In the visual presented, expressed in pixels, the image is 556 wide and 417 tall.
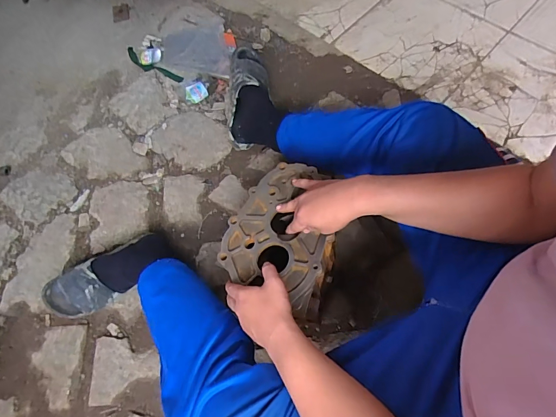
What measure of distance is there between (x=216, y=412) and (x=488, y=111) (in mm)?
1033

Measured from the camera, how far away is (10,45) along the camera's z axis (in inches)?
45.93

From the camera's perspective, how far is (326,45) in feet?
3.824

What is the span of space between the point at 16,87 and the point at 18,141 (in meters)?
0.212

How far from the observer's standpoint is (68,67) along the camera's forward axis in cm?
117.3

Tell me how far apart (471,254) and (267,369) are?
1.072ft

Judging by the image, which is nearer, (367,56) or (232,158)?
(232,158)

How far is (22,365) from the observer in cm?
83.3

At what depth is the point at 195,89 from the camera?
1074mm

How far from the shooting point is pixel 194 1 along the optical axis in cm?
121.5

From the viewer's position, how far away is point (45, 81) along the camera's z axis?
1161 millimetres

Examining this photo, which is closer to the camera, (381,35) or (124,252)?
(124,252)

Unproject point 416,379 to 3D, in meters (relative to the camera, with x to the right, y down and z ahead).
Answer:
(0.169, 0.208, 0.438)

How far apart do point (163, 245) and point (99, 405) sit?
0.376 m

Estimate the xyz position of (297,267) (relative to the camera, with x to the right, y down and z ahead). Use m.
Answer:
(0.033, 0.101, 0.616)

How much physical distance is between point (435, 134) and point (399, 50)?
61.9 cm

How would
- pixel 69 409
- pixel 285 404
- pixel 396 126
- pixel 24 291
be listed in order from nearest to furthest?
pixel 285 404 → pixel 396 126 → pixel 69 409 → pixel 24 291

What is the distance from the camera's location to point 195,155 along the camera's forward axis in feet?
3.390

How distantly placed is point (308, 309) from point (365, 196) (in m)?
0.230

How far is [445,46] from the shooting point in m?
1.134

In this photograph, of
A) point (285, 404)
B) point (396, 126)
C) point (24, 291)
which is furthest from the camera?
point (24, 291)

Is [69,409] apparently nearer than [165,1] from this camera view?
Yes

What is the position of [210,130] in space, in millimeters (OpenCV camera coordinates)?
(-197, -230, 1056)
